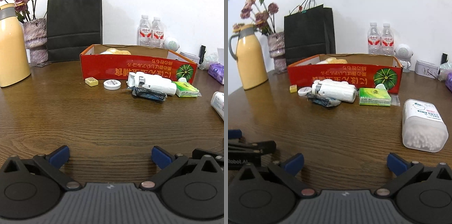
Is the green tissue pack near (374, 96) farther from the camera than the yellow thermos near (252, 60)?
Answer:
no
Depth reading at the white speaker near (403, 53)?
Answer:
about 47.1 centimeters
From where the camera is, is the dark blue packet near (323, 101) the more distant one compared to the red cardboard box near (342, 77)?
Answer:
no
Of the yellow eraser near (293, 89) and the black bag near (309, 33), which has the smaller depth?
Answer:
the yellow eraser
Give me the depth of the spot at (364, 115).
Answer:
about 23.5 centimeters
